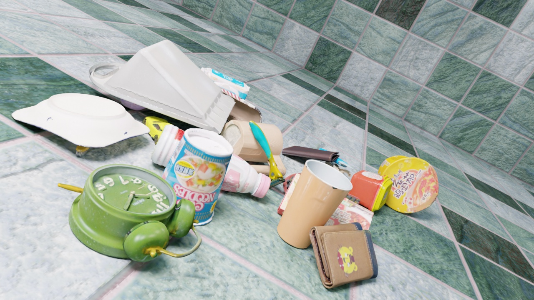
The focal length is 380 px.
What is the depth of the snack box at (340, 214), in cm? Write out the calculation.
Edges: (287, 189), (368, 229)
Physical size parallel to the image plane ≈ 15.6 cm
Size in pixels = √((368 − 287)² + (229 − 189)²) = 90 px
Distance = focal length × physical size ÷ size in pixels = 380 × 15.6 ÷ 90 = 65.9 cm
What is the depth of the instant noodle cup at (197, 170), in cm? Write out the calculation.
Edges: (224, 137), (196, 225)
Physical size parallel to the image plane ≈ 12.9 cm
Size in pixels = √((224 − 196)² + (225 − 137)²) = 92 px
Distance = focal length × physical size ÷ size in pixels = 380 × 12.9 ÷ 92 = 53.3 cm
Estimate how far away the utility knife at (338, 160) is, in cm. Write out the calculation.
Edges: (319, 148), (349, 168)
Physical size parallel to the image plane ≈ 9.2 cm
Size in pixels = √((349 − 319)² + (168 − 148)²) = 36 px
Distance = focal length × physical size ÷ size in pixels = 380 × 9.2 ÷ 36 = 97.1 cm
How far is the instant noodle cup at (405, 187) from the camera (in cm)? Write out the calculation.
Edges: (377, 173), (436, 173)
Physical size parallel to the image plane ≈ 14.7 cm
Size in pixels = 436 − 377 = 59 px
Distance = focal length × physical size ÷ size in pixels = 380 × 14.7 ÷ 59 = 94.7 cm
